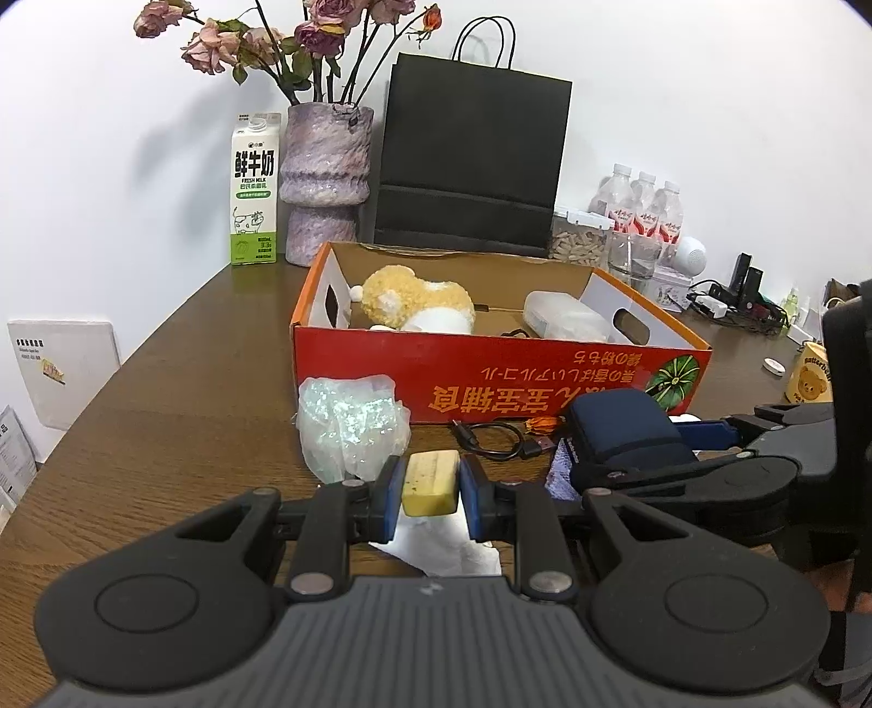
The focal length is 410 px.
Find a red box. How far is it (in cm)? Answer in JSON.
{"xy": [477, 377], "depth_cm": 26.3}
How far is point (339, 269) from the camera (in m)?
0.432
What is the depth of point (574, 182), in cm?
65.3
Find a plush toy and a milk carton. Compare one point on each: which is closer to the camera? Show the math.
Plush toy: at (395, 298), depth ≈ 35.1 cm
Milk carton: at (255, 136), depth ≈ 48.2 cm
Comparison: 35.1 < 48.2
Answer: plush toy
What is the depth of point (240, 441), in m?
0.243
